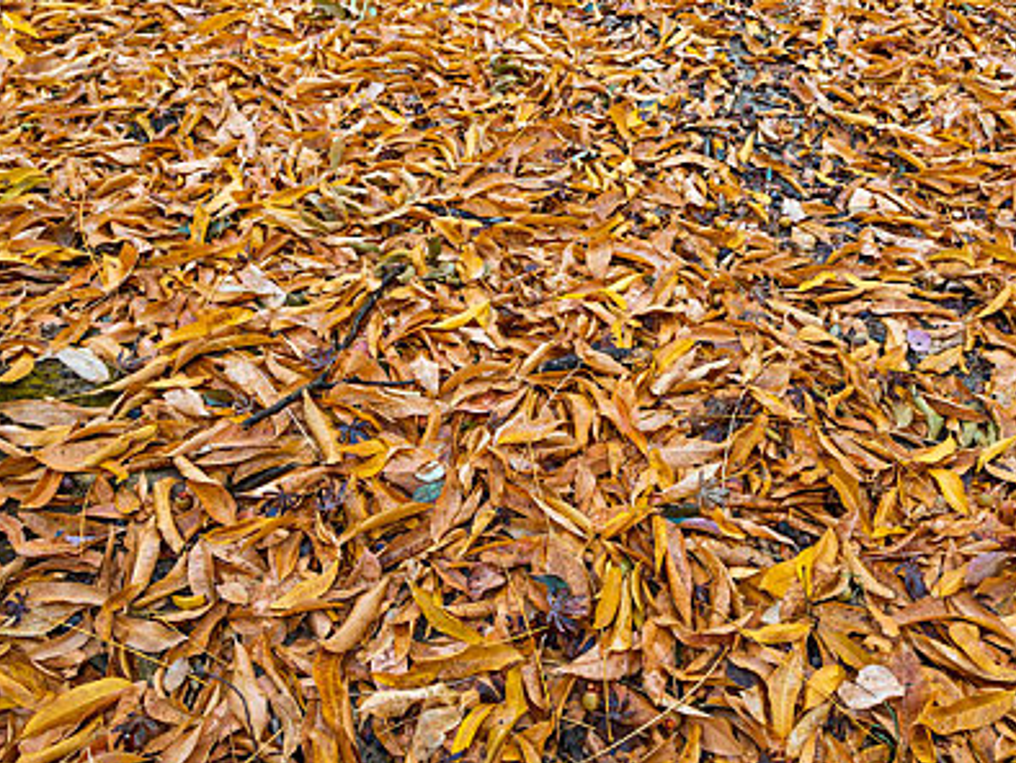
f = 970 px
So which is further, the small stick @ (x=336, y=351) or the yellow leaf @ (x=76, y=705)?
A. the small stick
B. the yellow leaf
A
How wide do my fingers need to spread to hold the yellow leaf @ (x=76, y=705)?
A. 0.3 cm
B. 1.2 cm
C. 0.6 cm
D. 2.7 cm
D
